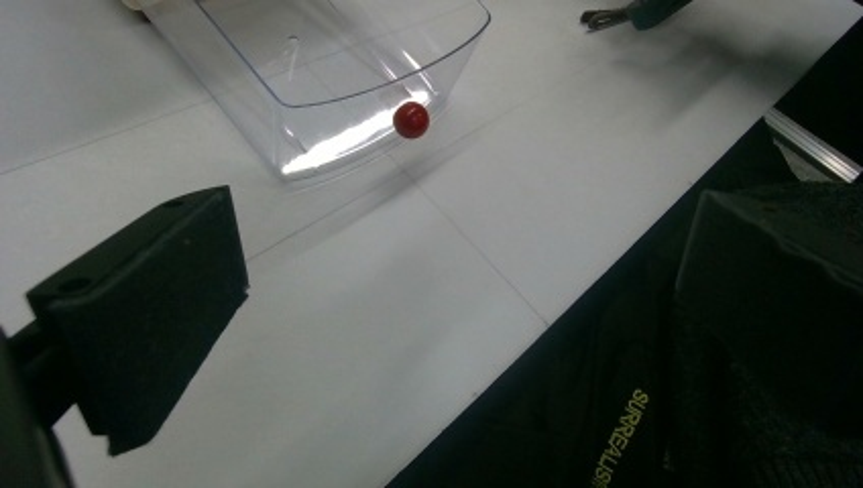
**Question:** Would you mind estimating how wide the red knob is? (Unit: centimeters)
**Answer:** 1.6

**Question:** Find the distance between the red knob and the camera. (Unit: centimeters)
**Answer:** 20.4

